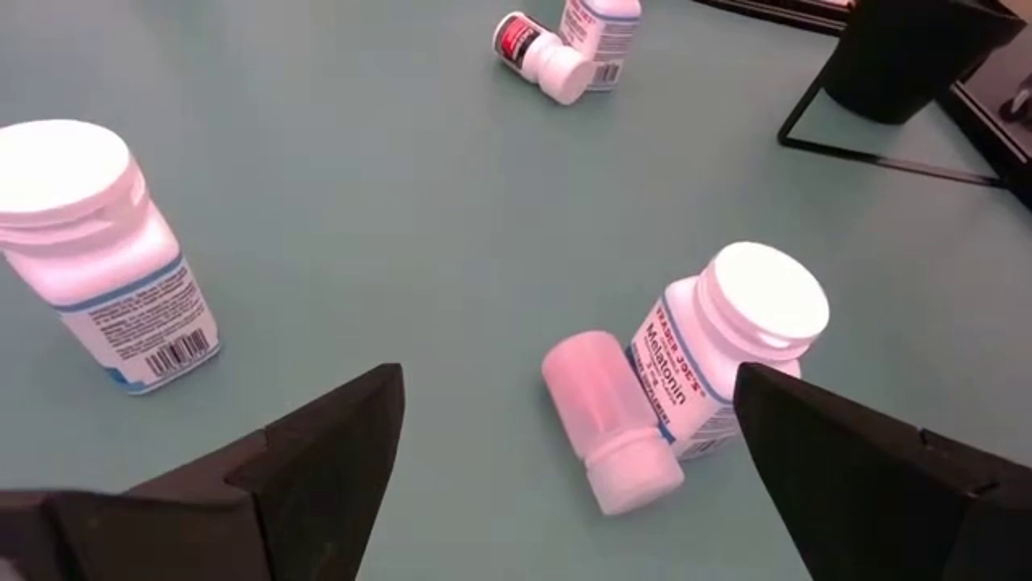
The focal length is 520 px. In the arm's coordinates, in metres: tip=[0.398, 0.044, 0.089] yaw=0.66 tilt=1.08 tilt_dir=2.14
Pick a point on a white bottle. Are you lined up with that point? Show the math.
White bottle: at (87, 239)
Where the gripper would land, going straight down: (499, 525)
Gap right in the picture: about -0.124 m
Gap up in the picture: about 0.043 m
Picture right, in the arm's axes = (cos(yaw), sin(yaw)) = (cos(0.66), sin(0.66)) = (0.790, 0.613)
Picture up, in the arm's axes = (-sin(yaw), cos(yaw)) = (-0.613, 0.790)
Move = gap right * picture right + gap up * picture up = -0.124 * (0.790, 0.613) + 0.043 * (-0.613, 0.790) = (-0.124, -0.042) m
Target = tip + move = (0.398, 0.044) + (-0.124, -0.042) = (0.274, 0.002) m
Distance to move = sqrt((-0.124)^2 + (-0.042)^2) = 0.131 m
Lined up (within 0.02 m)? 0.131 >= 0.02, so no
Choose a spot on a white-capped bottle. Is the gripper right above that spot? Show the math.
White-capped bottle: at (603, 33)
Where the gripper would land, going straight down: (499, 525)
Gap right in the picture: about 0.053 m
Gap up in the picture: about 0.293 m
Picture right, in the arm's axes = (cos(yaw), sin(yaw)) = (cos(0.66), sin(0.66)) = (0.790, 0.613)
Picture up, in the arm's axes = (-sin(yaw), cos(yaw)) = (-0.613, 0.790)
Move = gap right * picture right + gap up * picture up = 0.053 * (0.790, 0.613) + 0.293 * (-0.613, 0.790) = (-0.138, 0.264) m
Target = tip + move = (0.398, 0.044) + (-0.138, 0.264) = (0.260, 0.308) m
Distance to move = sqrt((-0.138)^2 + 0.264^2) = 0.298 m
Lined up (within 0.02 m)? 0.298 >= 0.02, so no
